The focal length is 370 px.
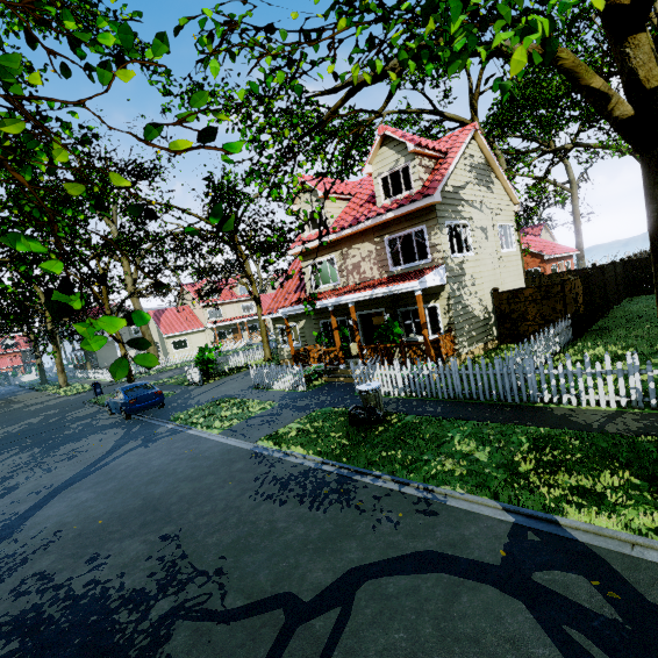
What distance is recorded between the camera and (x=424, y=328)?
12.7m

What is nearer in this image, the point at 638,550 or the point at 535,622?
the point at 535,622

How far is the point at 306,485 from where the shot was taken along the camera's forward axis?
24.4 feet

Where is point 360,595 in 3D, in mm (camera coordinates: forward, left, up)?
(4352, -390, -3187)

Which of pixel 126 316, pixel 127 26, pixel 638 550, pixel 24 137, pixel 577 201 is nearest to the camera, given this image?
pixel 126 316

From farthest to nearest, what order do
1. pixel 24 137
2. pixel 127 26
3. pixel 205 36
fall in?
1. pixel 205 36
2. pixel 24 137
3. pixel 127 26

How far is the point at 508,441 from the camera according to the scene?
7292 mm

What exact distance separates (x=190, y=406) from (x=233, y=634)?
14114 millimetres

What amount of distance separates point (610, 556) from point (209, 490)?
7168 mm

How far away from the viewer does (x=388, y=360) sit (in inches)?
560

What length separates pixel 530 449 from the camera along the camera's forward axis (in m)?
6.76

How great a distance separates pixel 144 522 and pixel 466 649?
20.5ft

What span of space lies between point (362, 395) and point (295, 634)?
6.41m

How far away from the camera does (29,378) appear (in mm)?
70800

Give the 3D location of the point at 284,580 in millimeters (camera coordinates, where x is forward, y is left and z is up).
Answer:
(4883, 582, -3341)

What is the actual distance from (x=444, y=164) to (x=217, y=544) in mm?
14168

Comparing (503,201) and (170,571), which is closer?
(170,571)

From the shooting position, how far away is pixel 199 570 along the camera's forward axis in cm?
548

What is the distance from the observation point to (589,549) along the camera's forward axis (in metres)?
4.31

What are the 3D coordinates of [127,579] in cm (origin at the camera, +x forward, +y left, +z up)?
(564, 301, -377)

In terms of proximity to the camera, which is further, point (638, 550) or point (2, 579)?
point (2, 579)

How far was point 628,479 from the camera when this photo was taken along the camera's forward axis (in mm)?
5327

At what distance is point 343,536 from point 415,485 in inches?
66.2
